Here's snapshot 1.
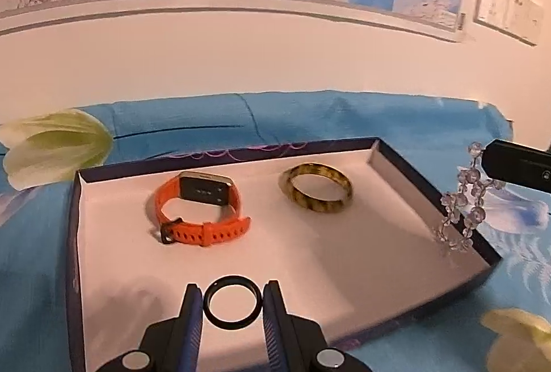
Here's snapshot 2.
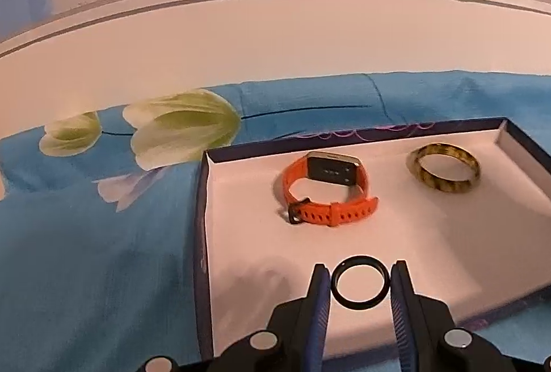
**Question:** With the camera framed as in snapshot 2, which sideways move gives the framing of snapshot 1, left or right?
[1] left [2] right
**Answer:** 2

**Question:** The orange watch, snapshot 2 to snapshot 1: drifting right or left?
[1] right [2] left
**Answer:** 2

